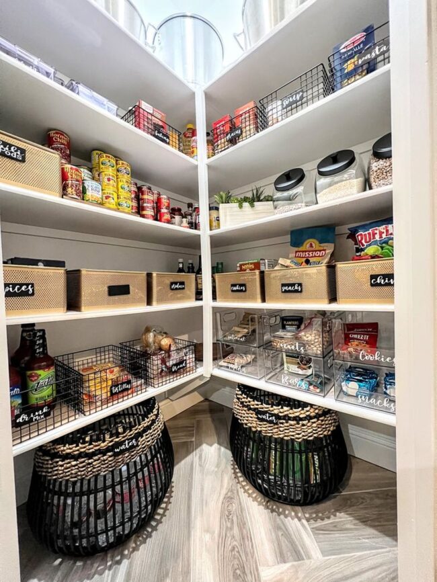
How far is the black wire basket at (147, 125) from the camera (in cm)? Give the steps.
Endpoints: (121, 116), (182, 150)
Physical size: about 32.8 cm
Size in pixels = sqrt((182 - 121)^2 + (150 - 116)^2) = 70 px
Focal length: about 230 px
Depth = focal length * physical size / size in pixels = 230 * 32.8 / 70 = 107.8 cm
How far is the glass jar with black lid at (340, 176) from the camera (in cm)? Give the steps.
Endpoints: (341, 150), (340, 198)
Physical size: about 18.6 cm
Size in pixels = sqrt((341 - 340)^2 + (198 - 150)^2) = 48 px
Depth = focal length * physical size / size in pixels = 230 * 18.6 / 48 = 89.1 cm
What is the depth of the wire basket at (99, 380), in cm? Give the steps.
Endpoints: (65, 403), (141, 378)
Physical size: about 33.9 cm
Size in pixels = sqrt((141 - 65)^2 + (403 - 378)^2) = 80 px
Depth = focal length * physical size / size in pixels = 230 * 33.9 / 80 = 97.5 cm
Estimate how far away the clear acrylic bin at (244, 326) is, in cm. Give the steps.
Endpoints: (216, 322), (279, 326)
Physical size: about 35.7 cm
Size in pixels = sqrt((279 - 216)^2 + (326 - 322)^2) = 63 px
Depth = focal length * physical size / size in pixels = 230 * 35.7 / 63 = 130.3 cm
